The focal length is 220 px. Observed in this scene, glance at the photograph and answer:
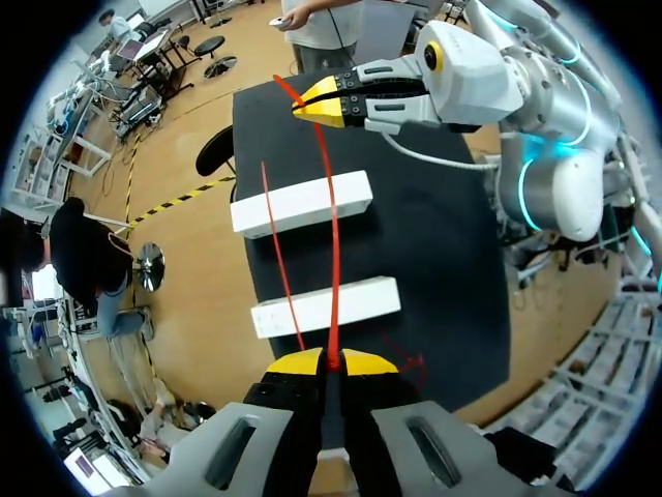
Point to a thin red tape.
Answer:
(335, 240)

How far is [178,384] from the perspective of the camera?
1.189 metres

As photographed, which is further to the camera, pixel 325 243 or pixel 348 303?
pixel 325 243

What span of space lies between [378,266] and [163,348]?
1.753 meters

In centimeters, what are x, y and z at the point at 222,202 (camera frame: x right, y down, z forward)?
(-75.2, -35.5, 129.6)

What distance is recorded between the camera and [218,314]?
1.246m

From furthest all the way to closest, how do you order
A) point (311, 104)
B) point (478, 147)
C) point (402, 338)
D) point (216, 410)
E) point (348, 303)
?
point (478, 147) → point (216, 410) → point (402, 338) → point (348, 303) → point (311, 104)

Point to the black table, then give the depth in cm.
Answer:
(445, 238), 52.2 cm

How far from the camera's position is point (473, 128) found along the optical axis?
0.530ft

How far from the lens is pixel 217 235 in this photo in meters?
1.280

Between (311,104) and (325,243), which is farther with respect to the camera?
(325,243)

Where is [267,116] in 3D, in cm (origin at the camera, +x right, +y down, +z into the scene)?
(-20.2, -41.1, 53.0)

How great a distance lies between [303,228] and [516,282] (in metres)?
1.695

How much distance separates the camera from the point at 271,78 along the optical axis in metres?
1.371

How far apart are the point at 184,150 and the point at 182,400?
2.053 m

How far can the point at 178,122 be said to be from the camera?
4.372 ft

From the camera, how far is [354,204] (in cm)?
42.9

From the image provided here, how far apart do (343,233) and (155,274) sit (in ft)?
5.129

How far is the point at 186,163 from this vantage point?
1308mm
